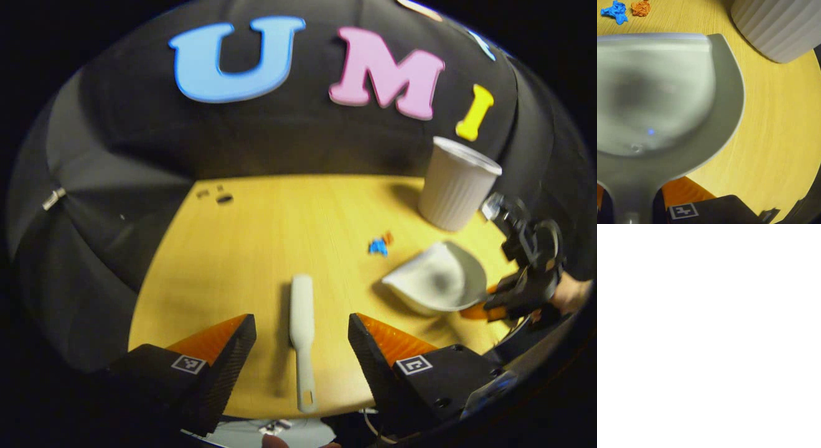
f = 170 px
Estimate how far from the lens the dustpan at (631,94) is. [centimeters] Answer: Estimated at 14.4 cm.
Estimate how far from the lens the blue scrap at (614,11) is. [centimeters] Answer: Estimated at 17.6 cm.
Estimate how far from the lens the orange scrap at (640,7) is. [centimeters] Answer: Estimated at 20.1 cm.
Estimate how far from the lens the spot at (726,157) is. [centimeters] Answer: Estimated at 23.0 cm.
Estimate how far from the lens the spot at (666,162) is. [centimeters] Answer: Estimated at 12.9 cm.
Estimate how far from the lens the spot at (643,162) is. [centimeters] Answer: Estimated at 12.6 cm.
